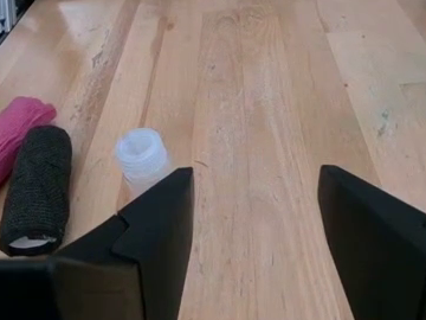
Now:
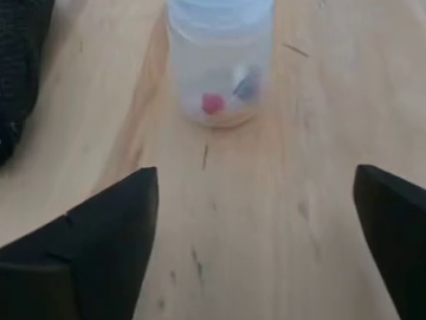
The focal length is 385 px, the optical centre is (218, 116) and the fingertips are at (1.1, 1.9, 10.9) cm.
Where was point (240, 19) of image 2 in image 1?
[151, 171]
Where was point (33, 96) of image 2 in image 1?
[67, 213]
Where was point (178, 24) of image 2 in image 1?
[127, 177]
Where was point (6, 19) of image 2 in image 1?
[51, 178]
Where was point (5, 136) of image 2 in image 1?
[58, 236]
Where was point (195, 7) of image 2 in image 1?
[131, 171]
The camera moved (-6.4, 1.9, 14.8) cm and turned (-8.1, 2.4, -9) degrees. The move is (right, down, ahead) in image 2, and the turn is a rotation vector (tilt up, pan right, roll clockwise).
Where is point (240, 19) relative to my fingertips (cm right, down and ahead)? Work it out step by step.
Same point in image 1: (151, 171)
Lens distortion: small
Corrected for the turn = (151, 171) rotated by (8.1, -2.4, 9) degrees = (131, 104)
Shift in x = 131 − 240 = -109 px
Pixels from centre = 131 − 218 = -87 px
Depth = (focal length × move right − pixels from centre × move ahead) ÷ shift = (385 × (-6.4) − (-87) × 14.8) ÷ (-109) = (-2464 − (-1287.6)) ÷ (-109) = -1176.4 ÷ (-109) = 10.8 cm
Right of the camera = (x − centre x) × depth ÷ focal length = (240 − 218) × 10.8 ÷ 385 = 0.6 cm
Down from the camera = (y − centre y) × depth ÷ focal length = (19 − 116) × 10.8 ÷ 385 = -2.7 cm
Offset = (right, down, depth) − fingertips = (0.6, -2.7, 10.8) − (1.1, 1.9, 10.9) = (-0.5, -4.6, -0.1) cm
Between the fingers? no
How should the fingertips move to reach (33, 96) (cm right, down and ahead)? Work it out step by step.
Same point in image 1: (67, 213)
Lens distortion: small
Corrected for the turn = (67, 213) rotated by (8.1, -2.4, 9) degrees = (42, 132)
Shift in y = 132 − 96 = 36 px
Pixels from centre = 132 − 116 = 16 px
Depth = (focal length × move down − pixels from centre × move ahead) ÷ shift = (385 × 1.9 − 16 × 14.8) ÷ 36 = (731.5 − 236.8) ÷ 36 = 494.7 ÷ 36 = 13.7 cm
Right of the camera = (x − centre x) × depth ÷ focal length = (33 − 218) × 13.7 ÷ 385 = -6.6 cm
Down from the camera = (y − centre y) × depth ÷ focal length = (96 − 116) × 13.7 ÷ 385 = -0.7 cm
Offset = (right, down, depth) − fingertips = (-6.6, -0.7, 13.7) − (1.1, 1.9, 10.9) = (-7.7, -2.6, 2.8) cm
Between the fingers? no
